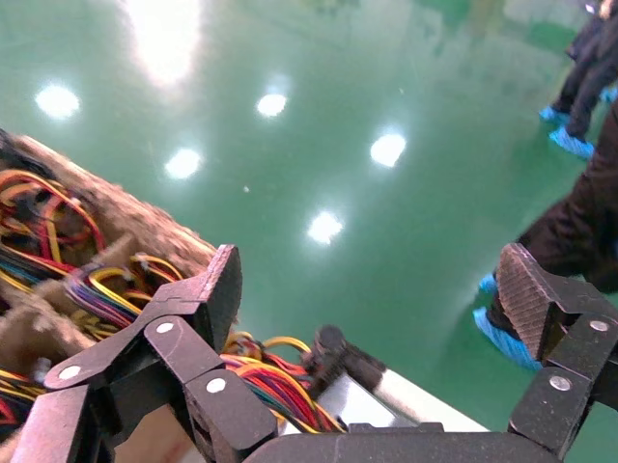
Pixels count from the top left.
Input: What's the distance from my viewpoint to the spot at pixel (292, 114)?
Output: 215.1 centimeters.
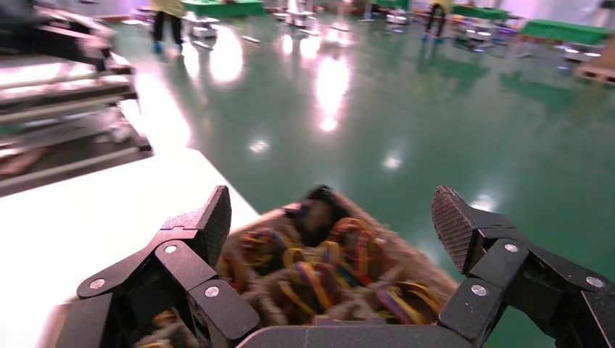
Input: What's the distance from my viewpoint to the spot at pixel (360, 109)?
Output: 295.0 centimeters.
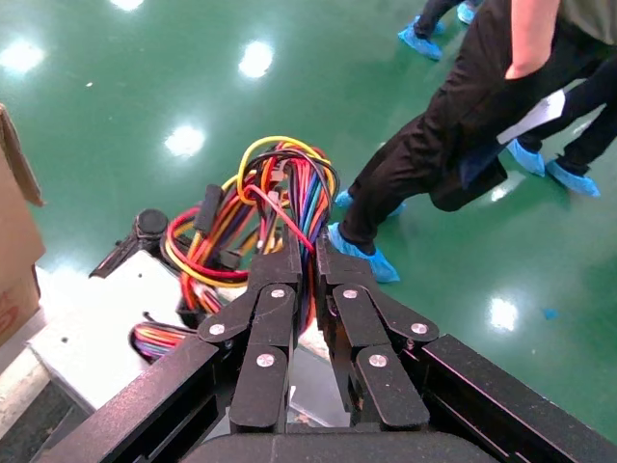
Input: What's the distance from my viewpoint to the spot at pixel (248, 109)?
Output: 170.8 centimeters.
